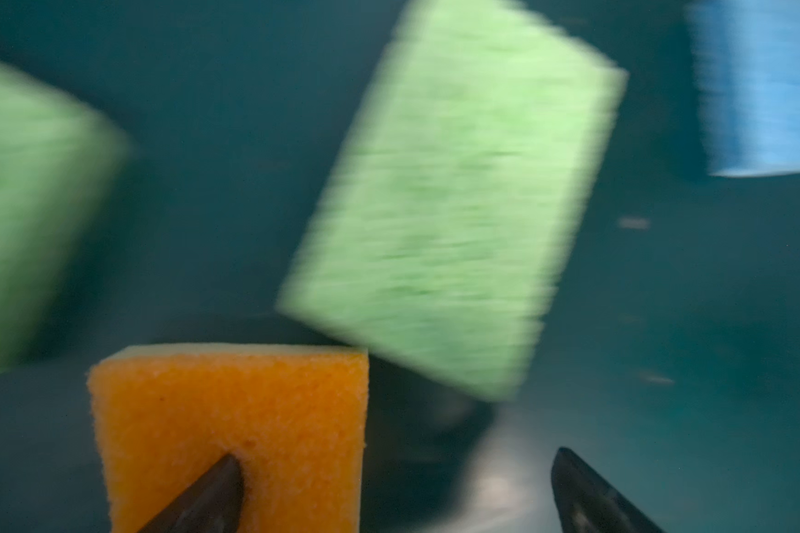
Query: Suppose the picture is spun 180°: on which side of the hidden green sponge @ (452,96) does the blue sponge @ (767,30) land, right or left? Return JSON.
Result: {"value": "left"}
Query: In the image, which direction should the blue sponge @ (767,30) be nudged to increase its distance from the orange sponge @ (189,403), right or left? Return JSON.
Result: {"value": "right"}
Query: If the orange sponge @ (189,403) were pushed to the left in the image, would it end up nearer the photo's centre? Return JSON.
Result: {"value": "no"}
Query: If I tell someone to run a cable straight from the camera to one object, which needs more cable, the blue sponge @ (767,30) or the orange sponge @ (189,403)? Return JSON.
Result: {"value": "the blue sponge"}
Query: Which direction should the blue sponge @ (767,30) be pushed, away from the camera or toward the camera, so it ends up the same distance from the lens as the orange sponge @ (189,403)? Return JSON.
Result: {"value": "toward the camera"}
